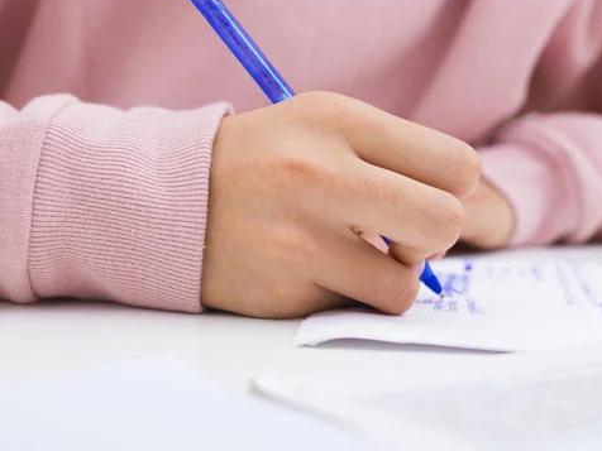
Depth to the blue pen at x=253, y=58, please. Answer in inches.
=> Roughly 17 in from the viewpoint.
In this image, is the ribbed knit cuff at x=123, y=206 narrower than 5.7 in? (Y/N)
=> Y
